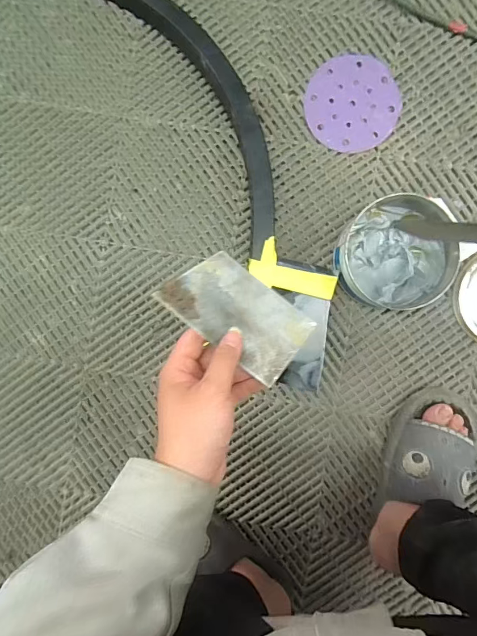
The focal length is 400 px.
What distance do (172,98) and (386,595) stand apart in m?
0.811

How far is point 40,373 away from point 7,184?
287 mm

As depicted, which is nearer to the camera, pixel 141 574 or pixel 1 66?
pixel 141 574

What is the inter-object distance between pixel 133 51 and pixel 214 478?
0.608 metres

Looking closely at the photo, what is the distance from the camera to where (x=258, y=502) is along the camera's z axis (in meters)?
0.613

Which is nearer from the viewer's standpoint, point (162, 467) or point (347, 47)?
point (162, 467)

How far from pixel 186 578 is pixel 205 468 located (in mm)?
80

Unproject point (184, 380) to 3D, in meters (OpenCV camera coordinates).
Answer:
(-0.044, 0.051, 0.326)

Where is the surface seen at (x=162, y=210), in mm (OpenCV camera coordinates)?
(-116, -164, 610)

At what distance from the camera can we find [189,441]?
30.1 centimetres

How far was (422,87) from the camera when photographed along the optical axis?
59.4 cm

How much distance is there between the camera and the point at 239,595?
1.608ft

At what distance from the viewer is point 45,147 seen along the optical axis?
0.596 m

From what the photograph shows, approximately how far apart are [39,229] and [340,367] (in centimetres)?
50.6

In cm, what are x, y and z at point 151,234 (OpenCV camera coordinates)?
(-13.4, -12.8, 61.1)

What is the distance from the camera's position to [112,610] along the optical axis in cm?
24.3

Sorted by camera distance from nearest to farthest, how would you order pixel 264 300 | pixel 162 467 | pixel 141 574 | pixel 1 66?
1. pixel 141 574
2. pixel 162 467
3. pixel 264 300
4. pixel 1 66

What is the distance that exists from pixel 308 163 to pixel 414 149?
0.161 metres

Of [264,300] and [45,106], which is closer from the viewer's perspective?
[264,300]

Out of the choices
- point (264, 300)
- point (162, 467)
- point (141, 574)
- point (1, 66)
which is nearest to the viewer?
point (141, 574)

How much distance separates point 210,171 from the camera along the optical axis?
1.998 ft

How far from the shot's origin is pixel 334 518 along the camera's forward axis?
2.007 feet

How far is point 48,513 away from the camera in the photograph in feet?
1.962
